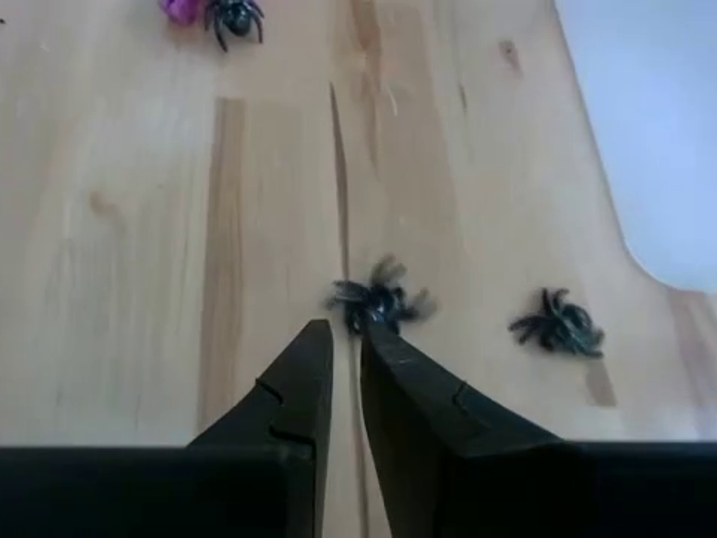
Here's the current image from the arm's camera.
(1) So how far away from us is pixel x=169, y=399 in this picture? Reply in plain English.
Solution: Pixel x=169, y=399 is at a depth of 12.6 centimeters.
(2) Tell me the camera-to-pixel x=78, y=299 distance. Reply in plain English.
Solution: Measured from the camera, pixel x=78, y=299 is 12.9 centimeters away.
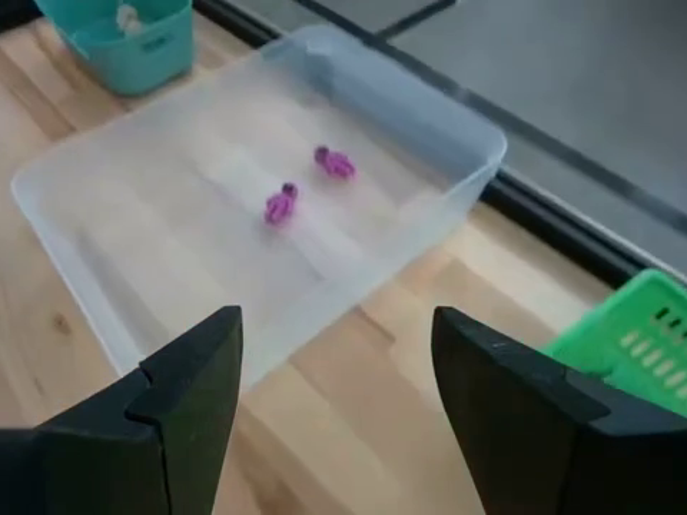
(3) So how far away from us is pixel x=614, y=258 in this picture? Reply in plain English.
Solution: Pixel x=614, y=258 is at a depth of 30.6 centimeters.
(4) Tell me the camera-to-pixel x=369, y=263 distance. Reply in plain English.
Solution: Measured from the camera, pixel x=369, y=263 is 27.8 centimeters away.
